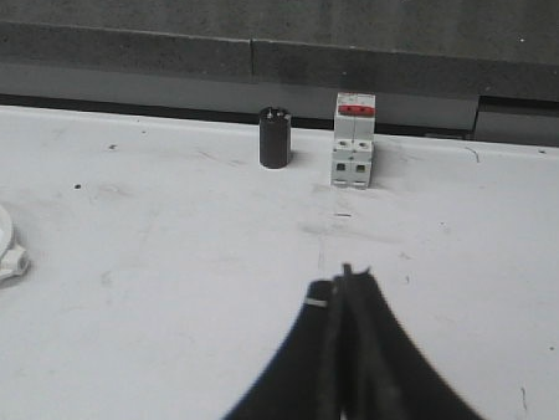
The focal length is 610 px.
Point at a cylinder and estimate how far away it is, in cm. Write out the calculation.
Location: (272, 118)
Opposite edges: (275, 107), (275, 168)
Size in pixels = 168 - 107 = 61 px
Actual size ≈ 5.8 cm
Distance = focal length × actual size / size in pixels = 610 × 5.8 / 61 = 58.0 cm
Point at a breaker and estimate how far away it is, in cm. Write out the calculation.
Location: (355, 109)
Opposite edges: (350, 185), (356, 93)
Size in pixels = √((356 - 350)² + (185 - 93)²) = 92 px
Actual size ≈ 8.3 cm
Distance = focal length × actual size / size in pixels = 610 × 8.3 / 92 = 55.0 cm
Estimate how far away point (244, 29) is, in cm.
59.9
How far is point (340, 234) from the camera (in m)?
0.50
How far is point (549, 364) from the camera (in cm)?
40.8
